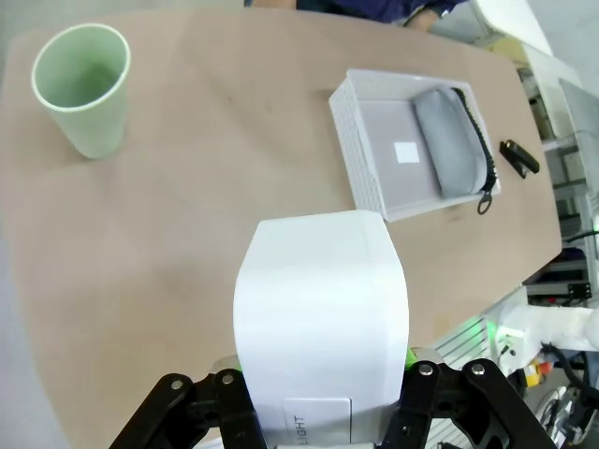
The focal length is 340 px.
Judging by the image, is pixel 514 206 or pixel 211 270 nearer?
pixel 211 270

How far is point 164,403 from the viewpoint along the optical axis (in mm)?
88

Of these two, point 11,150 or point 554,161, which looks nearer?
point 11,150

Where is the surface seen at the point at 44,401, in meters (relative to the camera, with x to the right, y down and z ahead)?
(-0.312, 0.210, 0.291)

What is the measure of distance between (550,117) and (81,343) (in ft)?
6.35

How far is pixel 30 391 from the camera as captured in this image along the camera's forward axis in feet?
0.94

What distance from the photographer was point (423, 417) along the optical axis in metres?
0.08

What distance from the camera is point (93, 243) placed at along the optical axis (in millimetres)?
344

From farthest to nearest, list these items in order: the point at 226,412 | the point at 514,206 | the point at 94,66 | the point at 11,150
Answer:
the point at 514,206, the point at 11,150, the point at 94,66, the point at 226,412

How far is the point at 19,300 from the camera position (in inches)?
11.66

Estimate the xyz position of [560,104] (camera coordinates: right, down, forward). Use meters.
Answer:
(1.430, -0.689, 1.378)

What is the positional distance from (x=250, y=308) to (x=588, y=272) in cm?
212.8

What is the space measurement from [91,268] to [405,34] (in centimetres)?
68.5

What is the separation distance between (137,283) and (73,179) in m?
0.15

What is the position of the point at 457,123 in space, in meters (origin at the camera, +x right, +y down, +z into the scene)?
(0.261, -0.177, 0.502)

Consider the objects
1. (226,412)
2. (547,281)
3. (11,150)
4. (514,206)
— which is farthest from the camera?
(547,281)

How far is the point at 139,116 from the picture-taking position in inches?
14.89

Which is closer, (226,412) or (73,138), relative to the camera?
(226,412)

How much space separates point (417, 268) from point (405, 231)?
6.5 cm

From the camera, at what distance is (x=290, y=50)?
0.48 meters

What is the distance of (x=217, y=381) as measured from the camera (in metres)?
0.10

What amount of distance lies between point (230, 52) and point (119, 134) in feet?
0.68

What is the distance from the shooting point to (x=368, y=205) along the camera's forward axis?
1.504 ft
